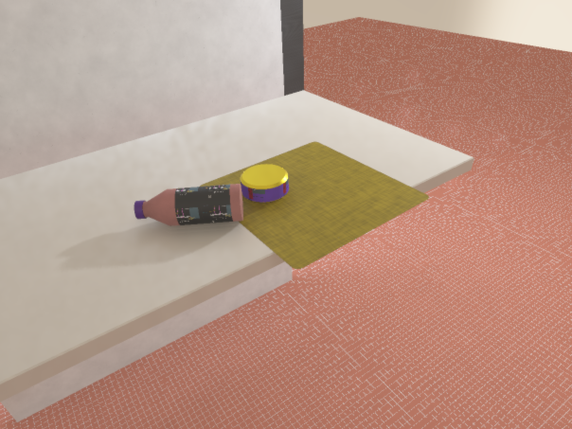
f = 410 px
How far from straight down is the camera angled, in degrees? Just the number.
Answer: 55
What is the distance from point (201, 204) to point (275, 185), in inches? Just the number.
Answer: 5.3
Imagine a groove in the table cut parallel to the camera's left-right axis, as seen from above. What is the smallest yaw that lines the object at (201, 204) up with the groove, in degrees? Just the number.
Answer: 4
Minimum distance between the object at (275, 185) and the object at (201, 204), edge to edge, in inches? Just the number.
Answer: 0.7
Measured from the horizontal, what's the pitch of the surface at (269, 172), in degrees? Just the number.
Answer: 0
